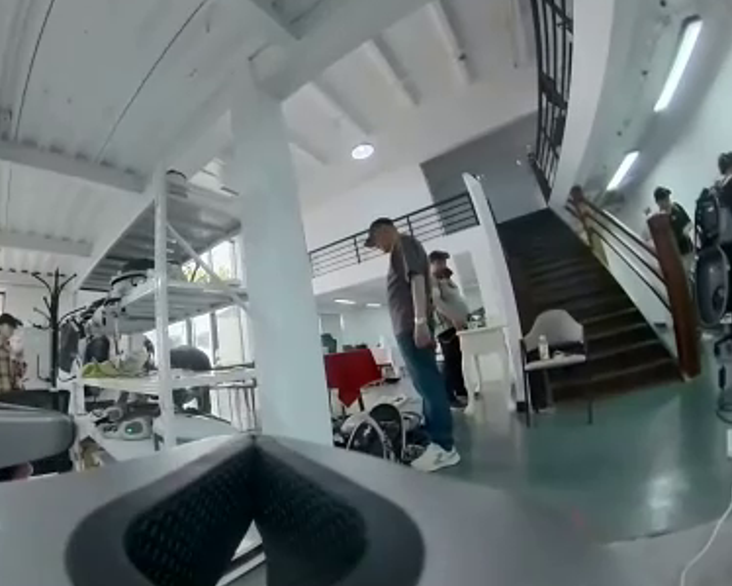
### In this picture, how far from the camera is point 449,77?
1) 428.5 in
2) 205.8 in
2

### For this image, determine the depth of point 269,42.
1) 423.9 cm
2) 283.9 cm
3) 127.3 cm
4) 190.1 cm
3

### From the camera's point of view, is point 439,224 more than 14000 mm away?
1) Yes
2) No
2

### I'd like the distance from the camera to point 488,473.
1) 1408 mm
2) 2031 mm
1

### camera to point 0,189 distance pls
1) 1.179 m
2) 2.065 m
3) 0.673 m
1

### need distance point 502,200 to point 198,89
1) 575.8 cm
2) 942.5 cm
1

